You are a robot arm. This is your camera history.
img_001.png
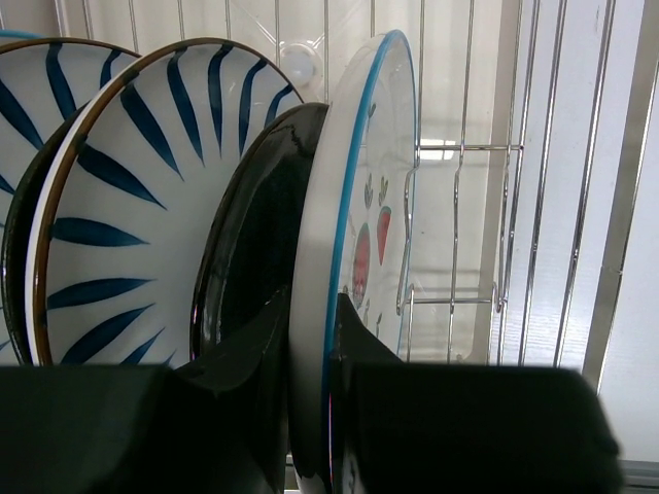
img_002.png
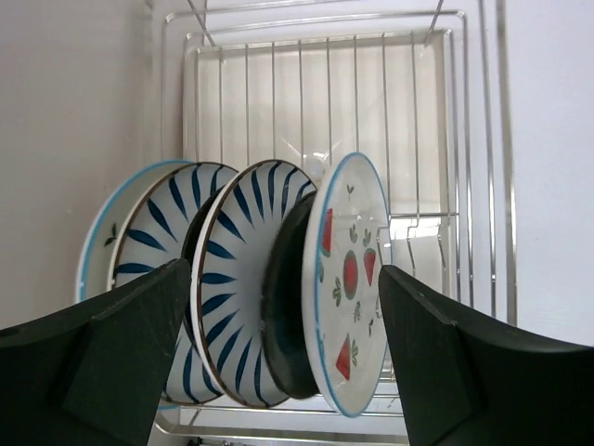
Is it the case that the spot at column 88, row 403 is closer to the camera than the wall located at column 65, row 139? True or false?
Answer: true
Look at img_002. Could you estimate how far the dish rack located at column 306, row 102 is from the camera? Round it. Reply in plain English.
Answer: It's roughly 42cm from the lens.
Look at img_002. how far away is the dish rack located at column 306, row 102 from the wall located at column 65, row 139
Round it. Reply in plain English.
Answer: Roughly 25cm in a straight line.
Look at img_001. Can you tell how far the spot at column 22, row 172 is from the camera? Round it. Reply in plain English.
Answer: It's roughly 16cm from the lens.
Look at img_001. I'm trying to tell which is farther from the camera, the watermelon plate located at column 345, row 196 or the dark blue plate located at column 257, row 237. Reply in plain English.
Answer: The dark blue plate, I'd say.
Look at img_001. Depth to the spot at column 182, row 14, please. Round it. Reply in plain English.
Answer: Estimated at 27cm.
